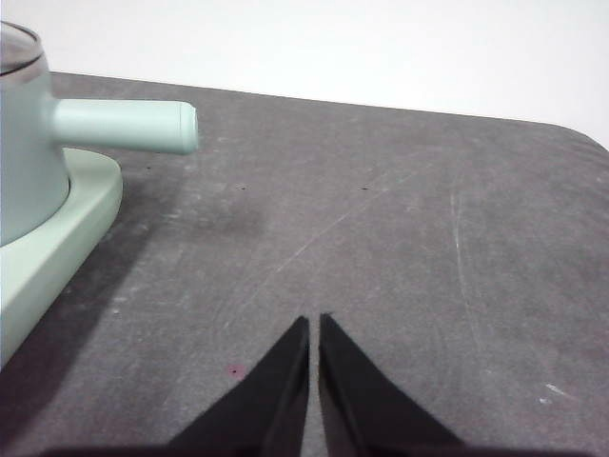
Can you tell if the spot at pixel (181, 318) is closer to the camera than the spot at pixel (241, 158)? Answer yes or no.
Yes
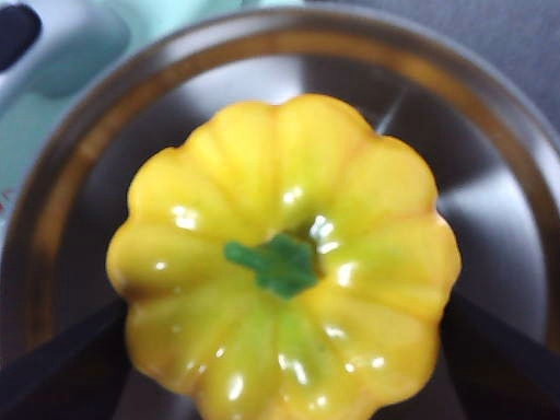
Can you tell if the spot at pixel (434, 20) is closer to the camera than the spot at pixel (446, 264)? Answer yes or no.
No
